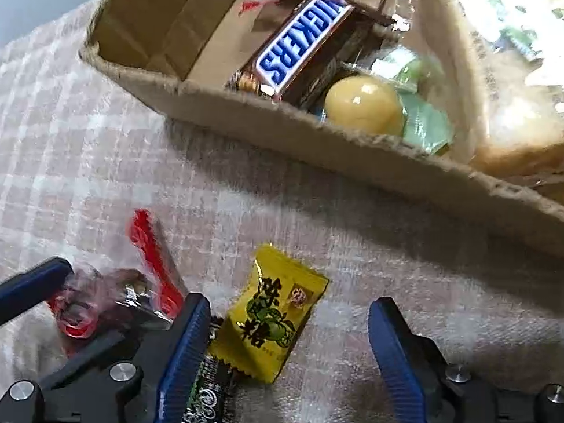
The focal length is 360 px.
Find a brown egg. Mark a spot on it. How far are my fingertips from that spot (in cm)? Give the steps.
Where the fingertips would meet: at (286, 311), depth ≈ 12.9 cm
Brown egg: at (364, 104), depth ≈ 11.5 cm
Forward = object depth − fingertip depth = 11.5 − 12.9 = -1.4 cm
Right of the fingertips ≈ 2.6 cm
Down from the fingertips ≈ -7.3 cm
Total distance = √(forward² + right² + down²) = √((-1.4)² + 2.6² + (-7.3)²) = 7.9 cm
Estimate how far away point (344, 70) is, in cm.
12.7
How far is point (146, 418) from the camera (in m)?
0.063
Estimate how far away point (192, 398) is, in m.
0.122
